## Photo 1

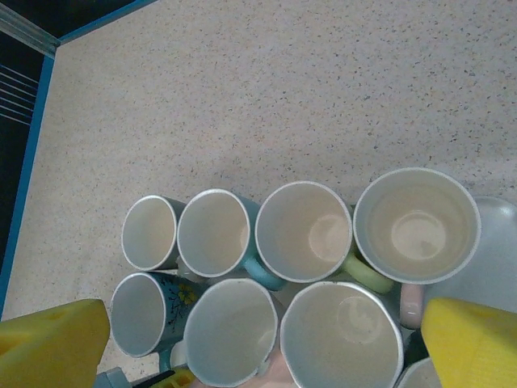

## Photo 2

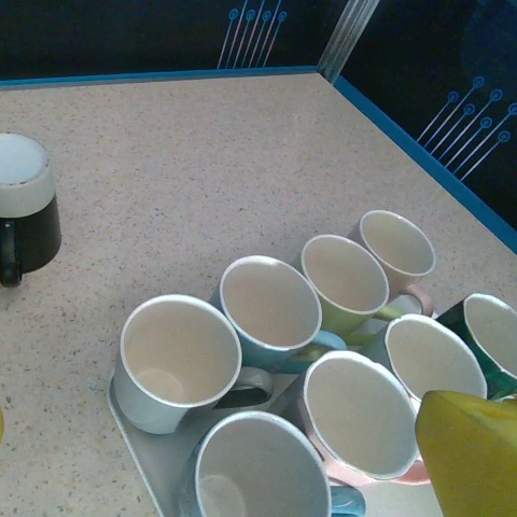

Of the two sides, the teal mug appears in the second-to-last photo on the left.
